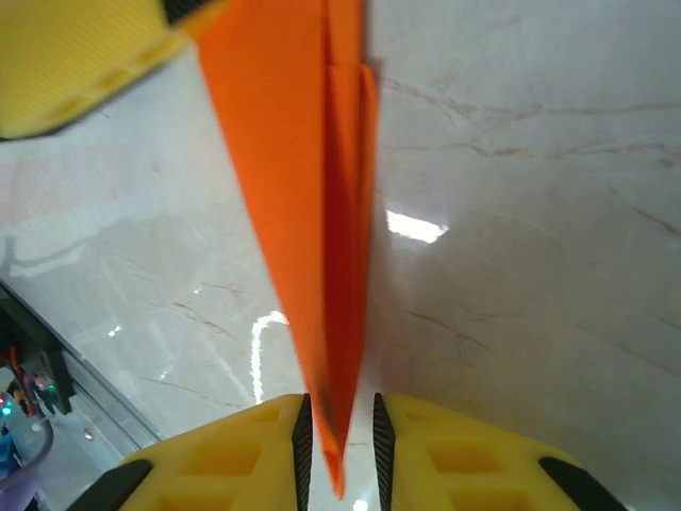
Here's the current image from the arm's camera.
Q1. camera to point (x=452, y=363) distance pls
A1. That's 8.4 centimeters.

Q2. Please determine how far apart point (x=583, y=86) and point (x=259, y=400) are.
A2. The distance is about 12.3 centimeters.

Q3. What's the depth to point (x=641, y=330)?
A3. About 6.1 centimeters.

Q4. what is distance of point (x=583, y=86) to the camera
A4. 5.5 centimeters.

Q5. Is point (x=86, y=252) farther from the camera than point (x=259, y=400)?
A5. yep

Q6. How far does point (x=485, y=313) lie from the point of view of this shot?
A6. Looks like 7.5 centimeters.

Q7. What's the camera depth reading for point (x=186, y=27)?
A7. 8.2 centimeters from the camera.

